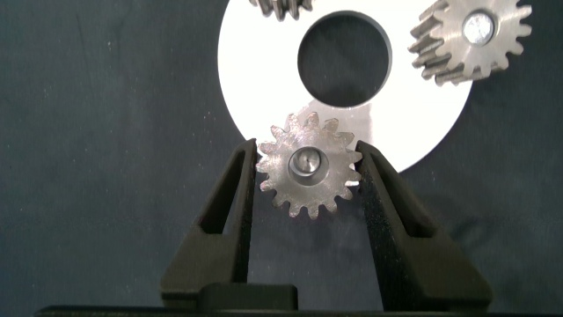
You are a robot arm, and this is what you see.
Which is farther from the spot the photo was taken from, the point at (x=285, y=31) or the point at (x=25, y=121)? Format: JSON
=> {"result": "point at (x=25, y=121)"}
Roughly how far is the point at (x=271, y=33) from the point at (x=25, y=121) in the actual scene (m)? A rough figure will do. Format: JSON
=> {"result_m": 0.16}
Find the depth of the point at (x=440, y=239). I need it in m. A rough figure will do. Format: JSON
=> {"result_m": 0.08}
